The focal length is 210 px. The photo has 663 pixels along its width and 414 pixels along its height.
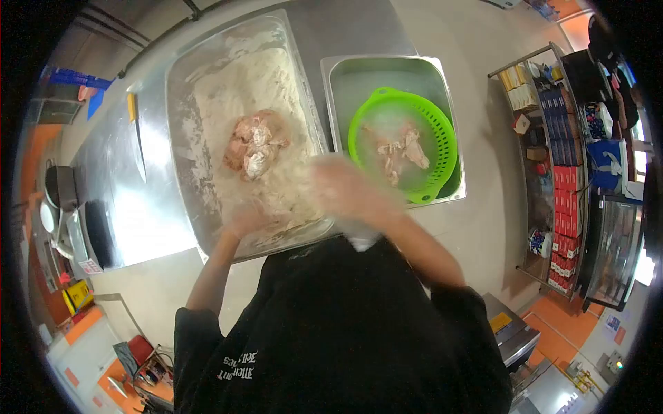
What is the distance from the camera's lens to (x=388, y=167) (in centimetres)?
43.4

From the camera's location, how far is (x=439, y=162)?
0.429 m

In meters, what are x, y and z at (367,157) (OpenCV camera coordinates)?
(0.065, -0.111, 0.432)

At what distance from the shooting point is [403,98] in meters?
0.388

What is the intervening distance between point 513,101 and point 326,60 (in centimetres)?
168.2

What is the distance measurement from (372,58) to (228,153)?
0.398m

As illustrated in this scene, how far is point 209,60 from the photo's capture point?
14.33 inches

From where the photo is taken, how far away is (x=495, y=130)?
46.07 inches

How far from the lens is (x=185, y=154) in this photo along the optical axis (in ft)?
1.249

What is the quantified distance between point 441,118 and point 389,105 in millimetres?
115

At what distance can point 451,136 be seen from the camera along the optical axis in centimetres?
37.7

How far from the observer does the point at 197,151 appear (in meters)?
0.426

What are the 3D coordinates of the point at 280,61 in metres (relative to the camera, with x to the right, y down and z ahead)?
(-0.149, -0.397, 0.446)

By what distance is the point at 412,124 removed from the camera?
0.414 meters

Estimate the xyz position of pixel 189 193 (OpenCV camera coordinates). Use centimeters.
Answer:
(-31.6, -3.6, 37.5)
